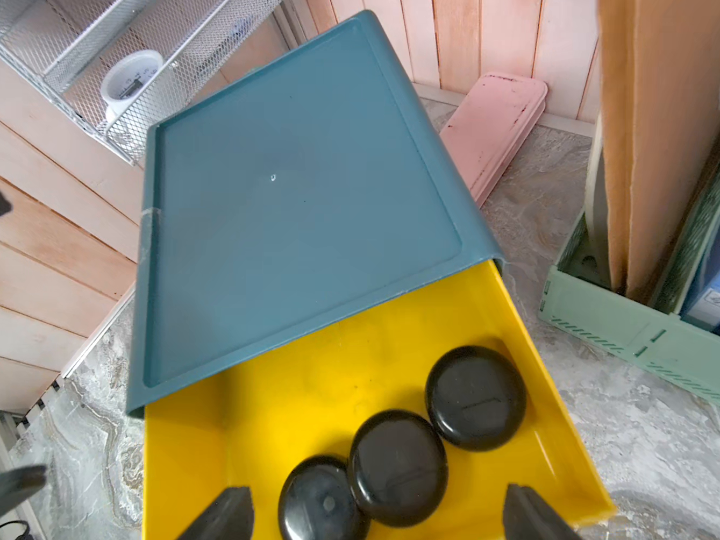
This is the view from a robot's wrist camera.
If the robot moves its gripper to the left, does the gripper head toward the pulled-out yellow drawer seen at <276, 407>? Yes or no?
Yes
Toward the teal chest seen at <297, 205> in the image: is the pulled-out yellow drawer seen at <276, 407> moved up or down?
Up
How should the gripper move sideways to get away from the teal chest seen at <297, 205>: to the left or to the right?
Right
